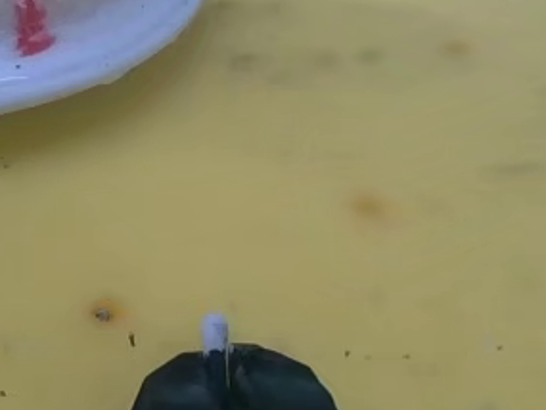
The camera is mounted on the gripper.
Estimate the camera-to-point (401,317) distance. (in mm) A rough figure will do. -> 117 millimetres
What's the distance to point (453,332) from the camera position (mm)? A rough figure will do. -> 116 millimetres
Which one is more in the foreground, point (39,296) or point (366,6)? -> Point (39,296)
